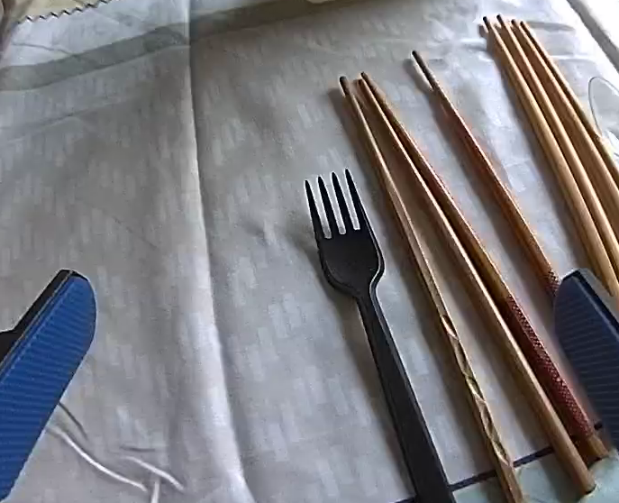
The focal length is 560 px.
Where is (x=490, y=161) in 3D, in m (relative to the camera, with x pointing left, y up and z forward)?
(-0.087, 0.041, 0.255)

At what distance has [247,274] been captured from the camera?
248mm

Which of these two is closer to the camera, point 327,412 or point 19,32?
point 327,412

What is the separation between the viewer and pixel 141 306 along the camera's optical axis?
0.803ft

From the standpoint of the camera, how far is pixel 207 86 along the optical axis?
300 mm

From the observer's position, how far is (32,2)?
0.36m

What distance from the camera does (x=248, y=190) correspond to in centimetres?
26.7

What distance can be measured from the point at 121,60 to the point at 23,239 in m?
0.13

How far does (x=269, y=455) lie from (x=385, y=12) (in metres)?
0.26

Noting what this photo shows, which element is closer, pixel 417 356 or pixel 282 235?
pixel 417 356

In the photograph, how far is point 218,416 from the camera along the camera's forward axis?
220 mm

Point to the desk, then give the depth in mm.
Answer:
(166, 109), 296 mm

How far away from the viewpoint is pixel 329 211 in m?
0.25

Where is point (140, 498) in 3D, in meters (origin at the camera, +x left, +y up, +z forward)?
(0.068, -0.105, 0.206)

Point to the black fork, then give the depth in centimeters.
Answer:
(377, 343), 22.3 centimeters

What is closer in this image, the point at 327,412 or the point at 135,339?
the point at 327,412

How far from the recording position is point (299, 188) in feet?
0.87

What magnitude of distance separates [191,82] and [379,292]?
16.4 centimetres

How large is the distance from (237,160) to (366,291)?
3.81 inches
